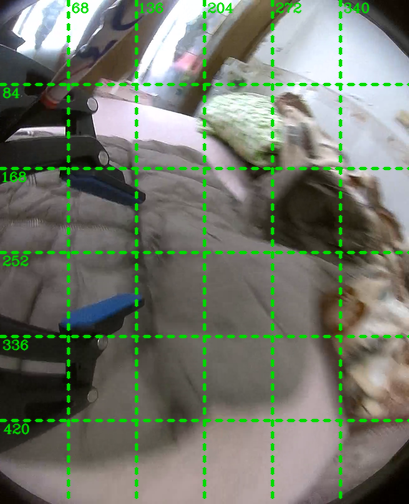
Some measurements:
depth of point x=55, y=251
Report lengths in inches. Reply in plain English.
Point x=55, y=251 has a depth from the camera of 6.9 in.
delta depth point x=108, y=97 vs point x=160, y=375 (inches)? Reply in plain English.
The depth of point x=108, y=97 minus the depth of point x=160, y=375 comes out to 18.4 in.
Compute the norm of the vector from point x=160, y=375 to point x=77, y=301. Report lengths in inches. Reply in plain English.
The estimated distance from point x=77, y=301 to point x=160, y=375 is 4.2 in.
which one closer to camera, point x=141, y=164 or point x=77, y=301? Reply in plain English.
Of point x=141, y=164 and point x=77, y=301, nearest the camera position is point x=77, y=301.
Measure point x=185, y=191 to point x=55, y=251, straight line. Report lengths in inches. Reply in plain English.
As the crow flies, point x=185, y=191 to point x=55, y=251 is 9.4 in.
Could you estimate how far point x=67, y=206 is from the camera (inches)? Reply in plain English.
Along the camera's viewing axis, point x=67, y=206 is 8.5 in out.
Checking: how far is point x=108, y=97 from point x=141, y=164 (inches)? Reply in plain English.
distance from point x=108, y=97 to point x=141, y=164 is roughly 26.5 in
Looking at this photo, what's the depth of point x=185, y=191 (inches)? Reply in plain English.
The distance from the camera to point x=185, y=191 is 13.3 in.
